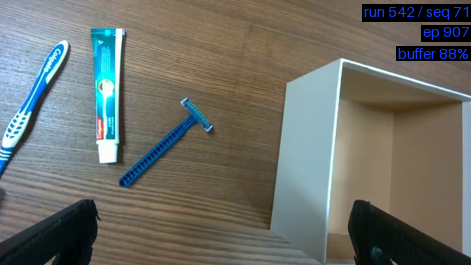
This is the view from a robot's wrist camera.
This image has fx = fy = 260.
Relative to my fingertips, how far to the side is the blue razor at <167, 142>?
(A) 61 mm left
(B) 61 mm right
(A) 61 mm left
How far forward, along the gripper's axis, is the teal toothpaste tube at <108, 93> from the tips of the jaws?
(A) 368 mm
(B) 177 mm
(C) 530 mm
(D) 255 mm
(B) 177 mm
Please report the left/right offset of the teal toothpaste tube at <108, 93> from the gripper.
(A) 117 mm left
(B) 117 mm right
(A) 117 mm left
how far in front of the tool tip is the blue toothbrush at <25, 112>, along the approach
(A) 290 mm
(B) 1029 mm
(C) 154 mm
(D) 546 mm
(C) 154 mm
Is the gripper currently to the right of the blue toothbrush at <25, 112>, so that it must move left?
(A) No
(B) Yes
(B) Yes
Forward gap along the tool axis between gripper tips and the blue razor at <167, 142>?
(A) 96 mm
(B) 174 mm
(B) 174 mm
